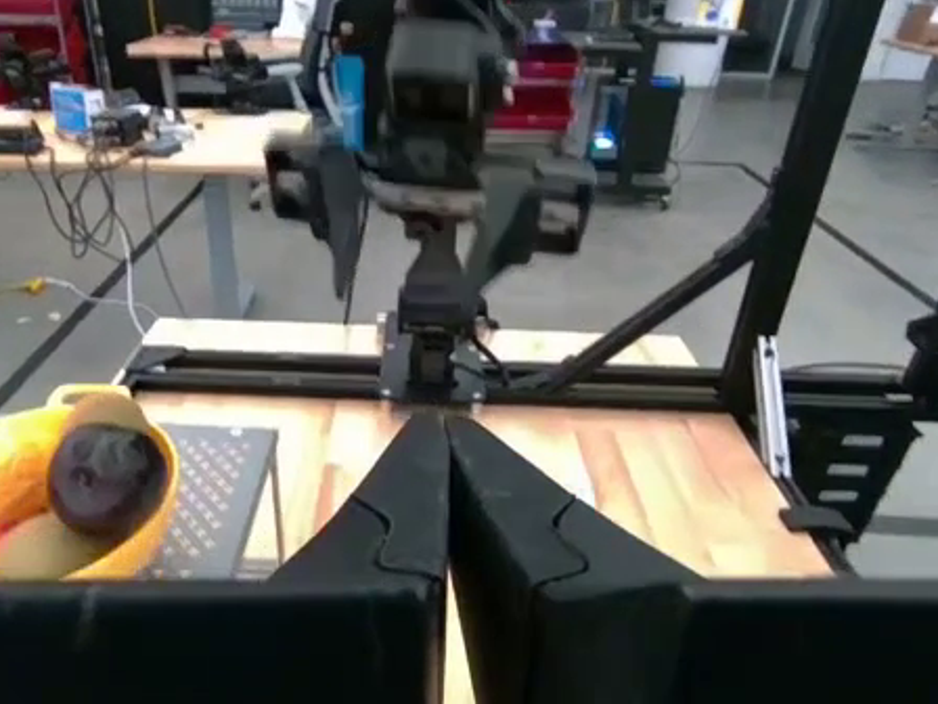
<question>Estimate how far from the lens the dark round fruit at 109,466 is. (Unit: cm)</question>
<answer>32.9 centimetres</answer>
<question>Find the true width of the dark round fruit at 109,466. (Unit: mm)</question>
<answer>55 millimetres</answer>
